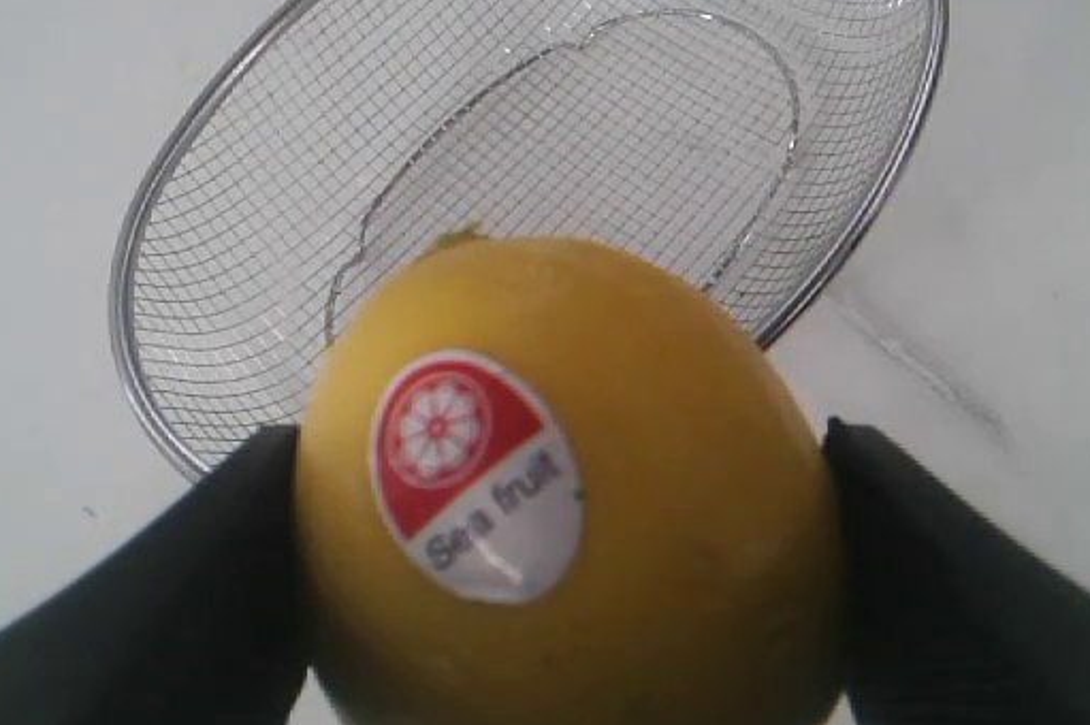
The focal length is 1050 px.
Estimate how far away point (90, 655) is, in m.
0.075
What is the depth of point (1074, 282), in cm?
34.9
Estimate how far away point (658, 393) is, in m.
0.097
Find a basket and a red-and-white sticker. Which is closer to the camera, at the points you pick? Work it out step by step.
Basket: pixel (935, 35), depth ≈ 33.3 cm
Red-and-white sticker: pixel (476, 470), depth ≈ 9.2 cm
Compare the depths: 9.2 < 33.3
Closer: red-and-white sticker
